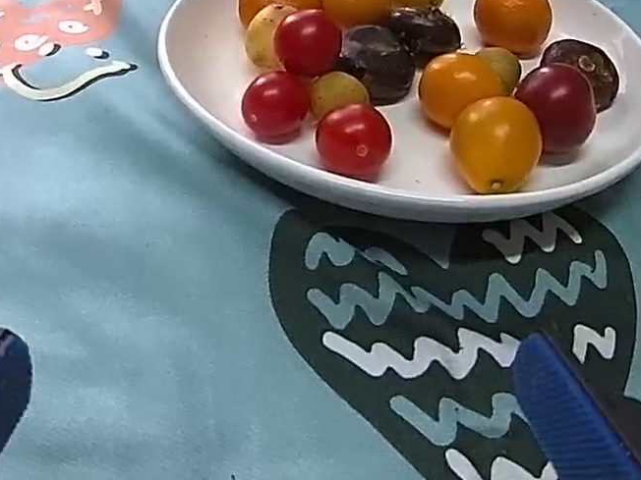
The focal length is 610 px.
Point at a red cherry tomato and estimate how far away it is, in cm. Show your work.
Location: (355, 133)
Endpoints: (316, 141), (391, 141)
Apparent size = 391 - 316 = 75 px
Physical size: about 2.9 cm
Depth = focal length * physical size / apparent size = 610 * 2.9 / 75 = 23.6 cm
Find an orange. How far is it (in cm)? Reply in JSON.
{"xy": [513, 14], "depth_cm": 30.4}
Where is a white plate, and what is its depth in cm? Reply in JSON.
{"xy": [207, 67], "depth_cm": 30.3}
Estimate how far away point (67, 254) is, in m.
0.222
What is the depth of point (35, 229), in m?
0.231
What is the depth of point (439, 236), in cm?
22.7
